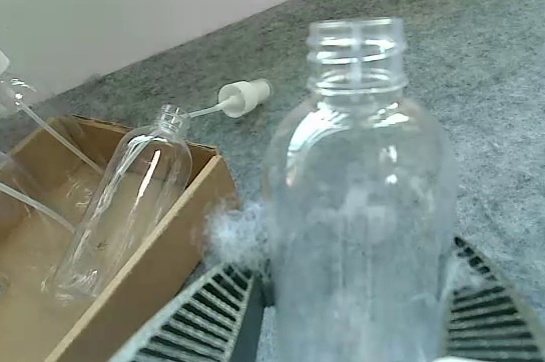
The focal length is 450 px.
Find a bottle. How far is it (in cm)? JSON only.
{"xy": [147, 175], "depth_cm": 24.1}
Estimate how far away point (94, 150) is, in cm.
31.0
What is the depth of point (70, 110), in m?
0.397
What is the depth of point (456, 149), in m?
0.264
